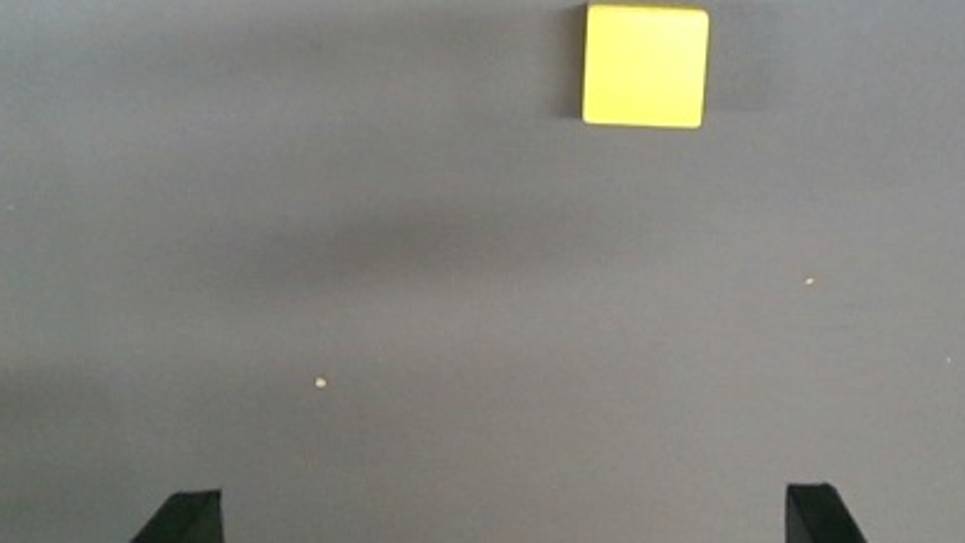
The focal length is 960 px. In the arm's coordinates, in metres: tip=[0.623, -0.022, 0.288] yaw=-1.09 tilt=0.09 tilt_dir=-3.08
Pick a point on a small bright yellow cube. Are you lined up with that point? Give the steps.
Small bright yellow cube: pixel (642, 48)
Spot straight below the gripper: (563, 159)
Gap right in the picture ≈ 0.034 m
Gap up in the picture ≈ 0.055 m
Picture right, in the arm's axes = (cos(yaw), sin(yaw)) = (cos(-1.09), sin(-1.09)) = (0.462, -0.887)
Picture up, in the arm's axes = (-sin(yaw), cos(yaw)) = (0.887, 0.462)
Move = gap right × picture right + gap up × picture up = 0.034 × (0.462, -0.887) + 0.055 × (0.887, 0.462) = (0.064, -0.005) m
Target = tip + move = (0.623, -0.022) + (0.064, -0.005) = (0.687, -0.027) m
Length of the move = √(0.064² + (-0.005)²) = 0.064 m
Lined up (within 0.02 m)? 0.064 ≥ 0.02, so no
